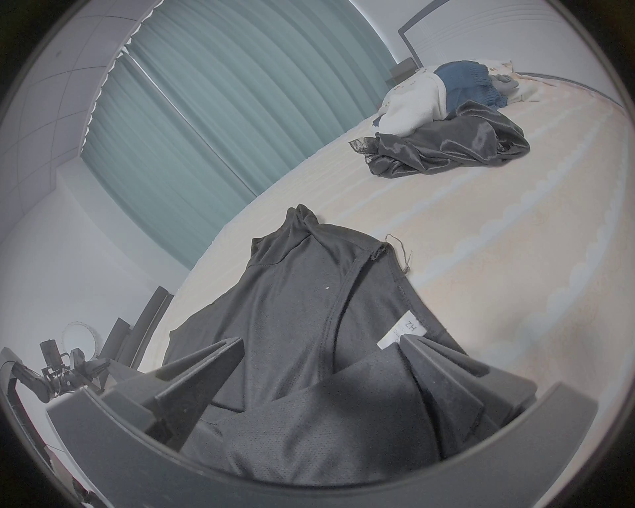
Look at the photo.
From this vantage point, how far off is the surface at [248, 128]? Roughly 1.21m.
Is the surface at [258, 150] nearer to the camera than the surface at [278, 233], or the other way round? The surface at [278, 233].
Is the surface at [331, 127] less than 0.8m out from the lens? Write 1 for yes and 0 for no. 0
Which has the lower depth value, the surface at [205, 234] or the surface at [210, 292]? The surface at [210, 292].
